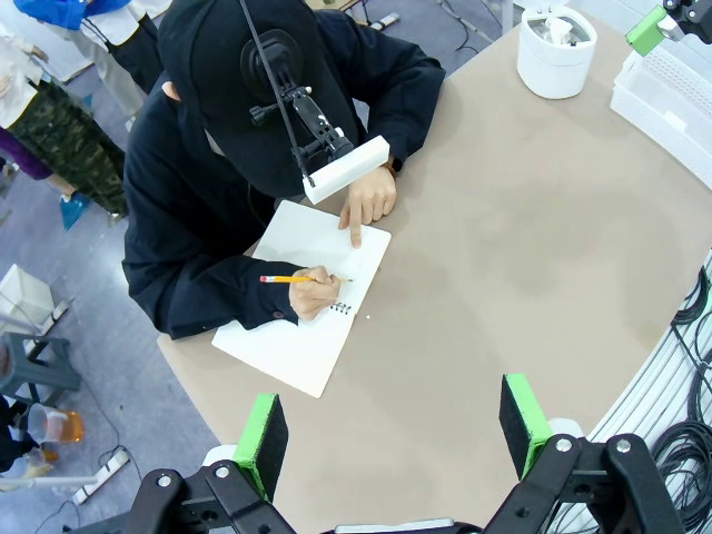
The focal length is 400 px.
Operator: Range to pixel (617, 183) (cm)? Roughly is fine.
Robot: From where the picture was taken, pixel (617, 183) is about 58 centimeters away.
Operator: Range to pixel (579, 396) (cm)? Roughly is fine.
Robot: From where the picture was taken, pixel (579, 396) is about 50 centimeters away.
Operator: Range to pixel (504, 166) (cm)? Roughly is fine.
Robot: From where the picture was taken, pixel (504, 166) is about 63 centimeters away.
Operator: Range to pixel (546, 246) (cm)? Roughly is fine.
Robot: From where the picture was taken, pixel (546, 246) is about 58 centimeters away.
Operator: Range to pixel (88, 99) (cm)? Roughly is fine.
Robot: From where the picture was taken, pixel (88, 99) is about 247 centimeters away.
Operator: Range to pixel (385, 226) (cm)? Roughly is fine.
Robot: From where the picture was taken, pixel (385, 226) is about 64 centimeters away.
